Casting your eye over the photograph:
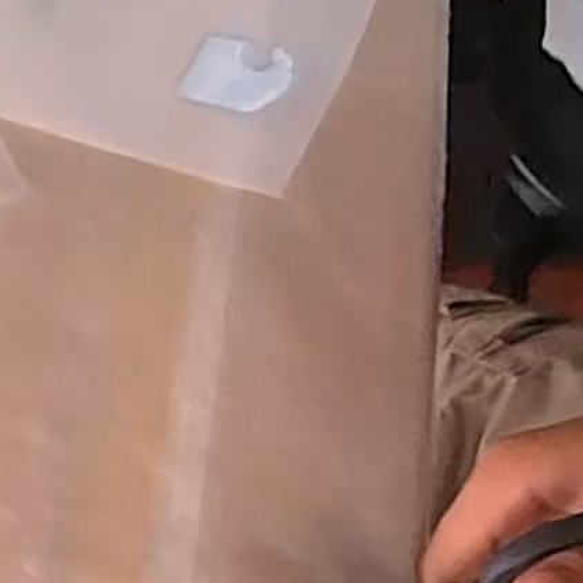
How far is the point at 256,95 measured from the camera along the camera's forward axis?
429 mm

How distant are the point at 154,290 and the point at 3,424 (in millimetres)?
70

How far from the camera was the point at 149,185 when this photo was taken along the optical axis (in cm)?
41.2

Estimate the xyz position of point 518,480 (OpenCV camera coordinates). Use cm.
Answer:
(7.0, 5.9, 30.7)

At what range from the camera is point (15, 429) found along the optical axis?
36.4 cm

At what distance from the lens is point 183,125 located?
425 mm

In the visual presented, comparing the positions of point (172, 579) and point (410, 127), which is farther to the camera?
point (410, 127)

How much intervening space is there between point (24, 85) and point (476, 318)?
1.159ft

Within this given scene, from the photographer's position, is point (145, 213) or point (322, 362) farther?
point (145, 213)

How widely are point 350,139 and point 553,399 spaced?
276 millimetres

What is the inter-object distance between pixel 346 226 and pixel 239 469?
0.335ft

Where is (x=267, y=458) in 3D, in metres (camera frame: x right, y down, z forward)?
(-0.008, 0.057, 0.347)

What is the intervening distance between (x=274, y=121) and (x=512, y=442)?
0.174 m

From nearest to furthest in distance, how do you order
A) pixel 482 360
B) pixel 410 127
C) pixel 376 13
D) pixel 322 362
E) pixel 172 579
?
pixel 172 579 → pixel 322 362 → pixel 410 127 → pixel 376 13 → pixel 482 360

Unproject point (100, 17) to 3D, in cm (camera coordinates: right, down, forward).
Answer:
(-8.0, -11.5, 46.1)

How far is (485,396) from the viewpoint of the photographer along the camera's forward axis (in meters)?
0.624

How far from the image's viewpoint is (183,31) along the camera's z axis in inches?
17.67

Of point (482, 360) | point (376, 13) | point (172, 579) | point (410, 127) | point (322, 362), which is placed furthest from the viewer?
point (482, 360)

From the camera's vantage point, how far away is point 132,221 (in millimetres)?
402

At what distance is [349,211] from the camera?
391 millimetres

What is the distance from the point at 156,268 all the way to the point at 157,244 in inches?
0.41

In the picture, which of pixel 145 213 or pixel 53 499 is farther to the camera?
pixel 145 213

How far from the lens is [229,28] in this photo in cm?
44.9
